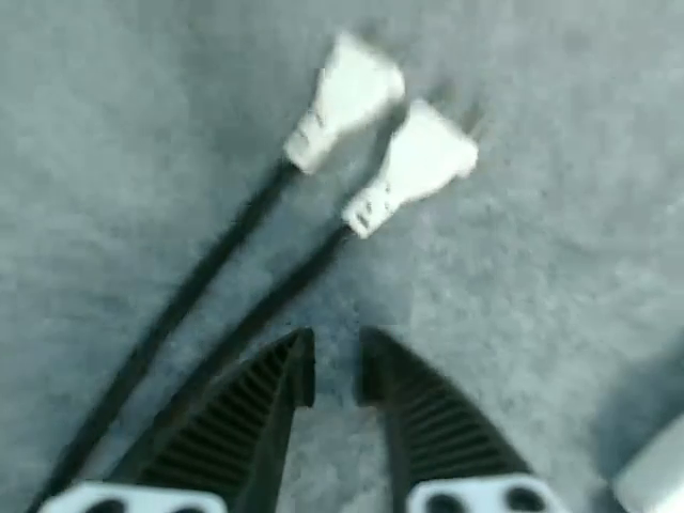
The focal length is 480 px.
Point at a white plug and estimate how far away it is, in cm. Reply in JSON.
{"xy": [359, 80], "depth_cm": 14.9}
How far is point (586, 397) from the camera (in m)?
0.128
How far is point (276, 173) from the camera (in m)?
0.148
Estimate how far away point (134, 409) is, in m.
0.140
